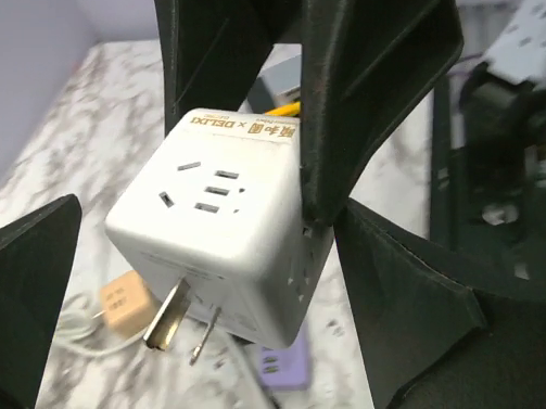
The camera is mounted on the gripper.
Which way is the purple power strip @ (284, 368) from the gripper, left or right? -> Looks like right.
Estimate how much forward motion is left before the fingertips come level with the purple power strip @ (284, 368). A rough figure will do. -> Something like 3 centimetres.
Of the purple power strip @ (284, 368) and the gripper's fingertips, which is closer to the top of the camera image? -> The gripper's fingertips are nearer the top of the camera image than the purple power strip @ (284, 368).
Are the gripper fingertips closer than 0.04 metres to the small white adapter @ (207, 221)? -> Yes
